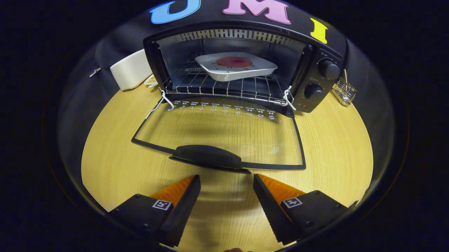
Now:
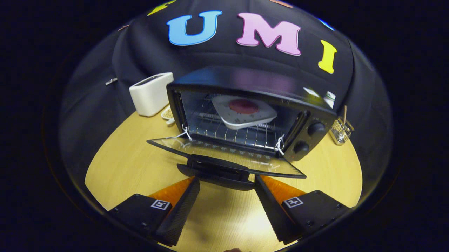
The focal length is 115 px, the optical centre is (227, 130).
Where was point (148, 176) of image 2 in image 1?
[131, 154]
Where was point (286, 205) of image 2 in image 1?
on the gripper
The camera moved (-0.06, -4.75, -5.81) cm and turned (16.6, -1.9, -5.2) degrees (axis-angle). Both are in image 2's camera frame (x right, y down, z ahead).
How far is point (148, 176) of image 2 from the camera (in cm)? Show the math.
Match in image 1: (131, 154)
Lens distortion: too large to triangulate
Estimated depth ≈ 21.5 cm
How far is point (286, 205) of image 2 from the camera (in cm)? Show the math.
Match in image 1: it moves with the camera, so can't triangulate
Estimated depth ≈ 6.2 cm
